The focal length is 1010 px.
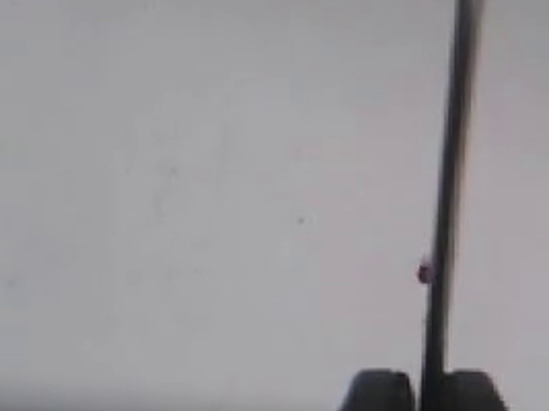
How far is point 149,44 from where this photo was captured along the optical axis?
259 millimetres

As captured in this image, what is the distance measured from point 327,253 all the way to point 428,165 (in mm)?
31

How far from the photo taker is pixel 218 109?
0.249 metres

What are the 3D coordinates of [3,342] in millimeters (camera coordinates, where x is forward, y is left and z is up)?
(243, 60, -31)

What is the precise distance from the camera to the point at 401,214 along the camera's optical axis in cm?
23.1

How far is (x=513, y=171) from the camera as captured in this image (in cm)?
22.8

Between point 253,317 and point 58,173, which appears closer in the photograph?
point 253,317

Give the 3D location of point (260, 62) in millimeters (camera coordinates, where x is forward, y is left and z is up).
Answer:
(251, 4, 35)

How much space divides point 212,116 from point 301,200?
3.2 cm

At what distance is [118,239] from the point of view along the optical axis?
0.245m

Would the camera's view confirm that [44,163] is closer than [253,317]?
No

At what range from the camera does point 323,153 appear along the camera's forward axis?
0.787 feet

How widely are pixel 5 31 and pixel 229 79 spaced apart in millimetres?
60

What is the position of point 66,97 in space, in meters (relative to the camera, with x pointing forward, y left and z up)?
(0.259, 0.050, 0.027)

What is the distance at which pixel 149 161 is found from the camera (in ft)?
0.817

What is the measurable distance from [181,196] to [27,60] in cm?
5.6

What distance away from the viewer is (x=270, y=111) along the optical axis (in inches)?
9.68

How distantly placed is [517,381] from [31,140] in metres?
0.130

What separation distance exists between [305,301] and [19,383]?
66 millimetres

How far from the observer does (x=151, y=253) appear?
242 mm
